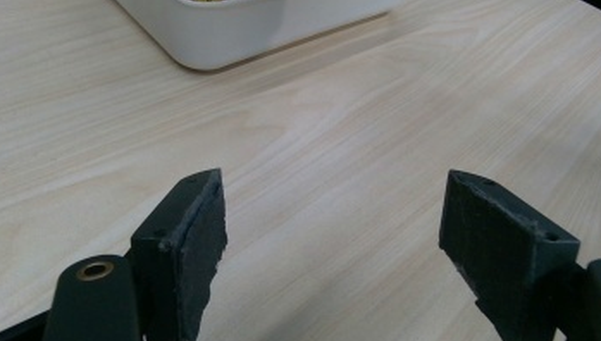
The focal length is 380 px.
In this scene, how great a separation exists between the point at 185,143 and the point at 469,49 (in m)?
0.252

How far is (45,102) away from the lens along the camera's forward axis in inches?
7.78

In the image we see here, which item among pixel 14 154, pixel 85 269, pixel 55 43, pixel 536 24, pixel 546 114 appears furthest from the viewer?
pixel 536 24

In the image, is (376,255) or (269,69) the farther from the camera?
(269,69)

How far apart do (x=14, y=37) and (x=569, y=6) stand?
525 mm

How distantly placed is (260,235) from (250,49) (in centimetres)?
12.7

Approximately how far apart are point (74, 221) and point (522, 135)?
0.272m

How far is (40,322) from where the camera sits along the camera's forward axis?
6.2cm

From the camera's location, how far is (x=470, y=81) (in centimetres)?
28.5

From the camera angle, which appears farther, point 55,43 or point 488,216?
point 55,43

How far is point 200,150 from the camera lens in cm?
19.7

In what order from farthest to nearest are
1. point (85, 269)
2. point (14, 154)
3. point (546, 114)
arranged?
point (546, 114) > point (14, 154) > point (85, 269)

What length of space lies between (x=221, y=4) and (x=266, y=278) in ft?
0.461

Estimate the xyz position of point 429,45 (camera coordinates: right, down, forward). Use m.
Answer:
(0.107, -0.103, 0.308)

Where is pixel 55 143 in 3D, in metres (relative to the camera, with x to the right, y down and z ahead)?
(-0.120, -0.013, 0.183)

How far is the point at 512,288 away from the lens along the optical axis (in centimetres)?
7.5

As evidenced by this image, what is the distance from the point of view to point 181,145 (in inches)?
7.73

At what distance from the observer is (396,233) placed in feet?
0.613

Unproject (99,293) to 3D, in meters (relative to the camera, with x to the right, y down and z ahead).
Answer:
(-0.033, 0.020, 0.060)

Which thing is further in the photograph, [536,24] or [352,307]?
[536,24]

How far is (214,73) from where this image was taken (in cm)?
23.7

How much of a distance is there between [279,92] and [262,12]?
4.7 centimetres

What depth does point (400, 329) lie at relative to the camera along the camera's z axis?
0.157 metres
